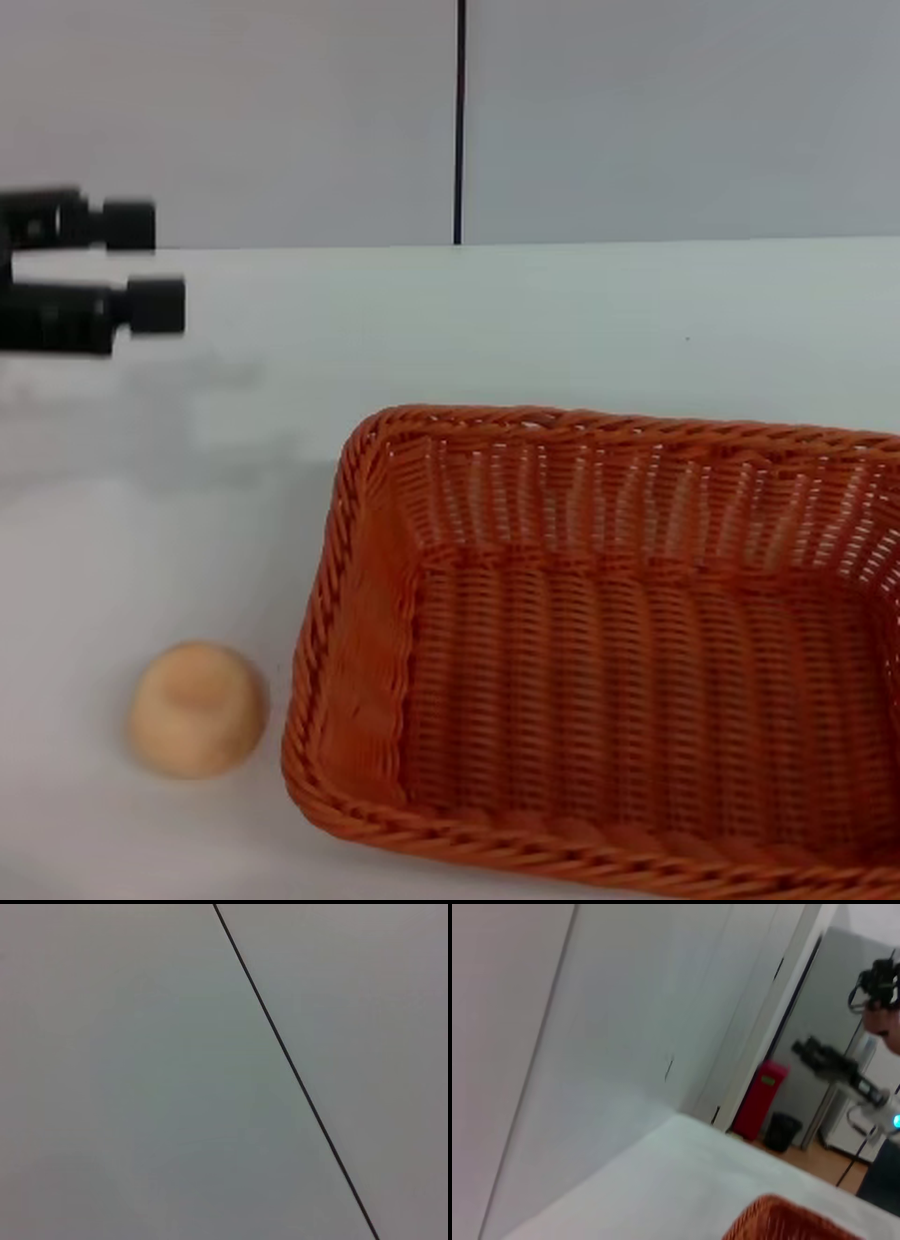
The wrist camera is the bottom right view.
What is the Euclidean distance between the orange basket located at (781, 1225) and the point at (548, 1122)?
About 12 inches.
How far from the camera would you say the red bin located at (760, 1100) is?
About 133 inches.
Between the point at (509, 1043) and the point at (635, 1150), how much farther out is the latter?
About 16 inches.
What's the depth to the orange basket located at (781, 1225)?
About 21 inches.
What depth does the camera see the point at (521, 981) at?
About 12 inches.
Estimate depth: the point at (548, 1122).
About 17 inches.
